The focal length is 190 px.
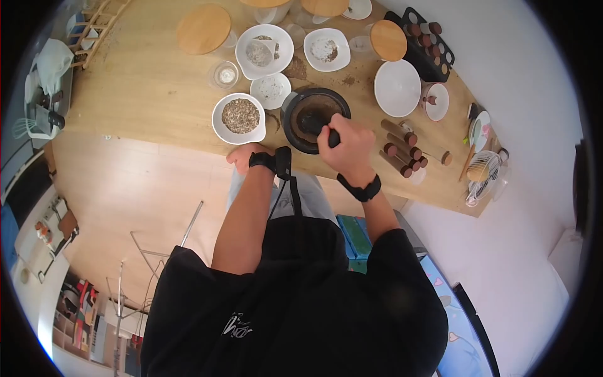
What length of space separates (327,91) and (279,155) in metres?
0.168

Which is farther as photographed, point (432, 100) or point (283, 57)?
point (432, 100)

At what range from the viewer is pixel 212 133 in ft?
1.367

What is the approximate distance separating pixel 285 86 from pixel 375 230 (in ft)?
1.189

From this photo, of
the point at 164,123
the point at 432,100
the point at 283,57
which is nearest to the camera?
the point at 283,57

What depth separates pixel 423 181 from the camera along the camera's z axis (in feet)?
2.183

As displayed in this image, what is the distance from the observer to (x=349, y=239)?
5.019ft

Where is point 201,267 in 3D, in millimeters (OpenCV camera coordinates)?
(-108, 92, 194)

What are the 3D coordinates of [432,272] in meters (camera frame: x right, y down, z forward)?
(1.240, 0.746, 1.271)

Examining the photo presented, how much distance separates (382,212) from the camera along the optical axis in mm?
368

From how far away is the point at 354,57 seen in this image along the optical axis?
14.37 inches

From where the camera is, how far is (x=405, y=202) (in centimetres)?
188.2

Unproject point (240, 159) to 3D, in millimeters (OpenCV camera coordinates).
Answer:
(-130, -69, 452)

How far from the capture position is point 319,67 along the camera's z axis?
366 millimetres

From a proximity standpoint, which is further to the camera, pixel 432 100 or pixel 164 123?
pixel 432 100

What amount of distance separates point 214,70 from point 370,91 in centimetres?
37.6

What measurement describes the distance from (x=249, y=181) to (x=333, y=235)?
0.281 m

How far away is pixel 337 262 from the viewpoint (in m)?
0.453

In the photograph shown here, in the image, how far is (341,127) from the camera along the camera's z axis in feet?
0.957

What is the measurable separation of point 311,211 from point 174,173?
1176 mm

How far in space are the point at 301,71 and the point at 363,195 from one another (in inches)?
11.70

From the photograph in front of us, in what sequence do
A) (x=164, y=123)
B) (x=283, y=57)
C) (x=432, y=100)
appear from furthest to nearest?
(x=432, y=100) → (x=164, y=123) → (x=283, y=57)
